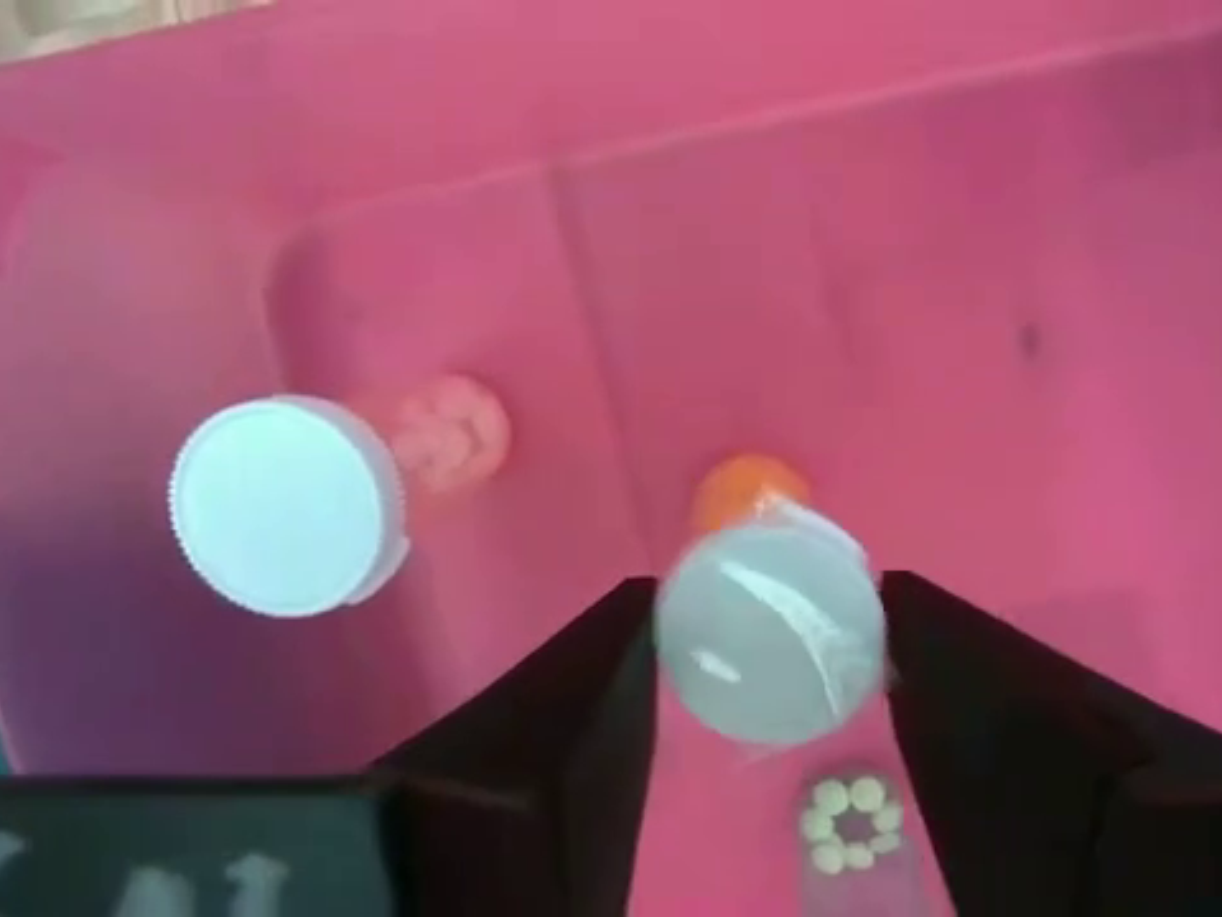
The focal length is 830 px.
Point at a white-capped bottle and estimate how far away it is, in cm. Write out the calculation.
Position in the image: (767, 622)
Endpoints: (658, 602), (879, 602)
Span in the image = 879 - 658 = 221 px
Real span ≈ 2.4 cm
Distance = focal length × real span / span in the image = 830 × 2.4 / 221 = 9.0 cm
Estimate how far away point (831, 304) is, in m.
0.15
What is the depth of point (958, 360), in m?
0.15
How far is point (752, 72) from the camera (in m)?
0.14
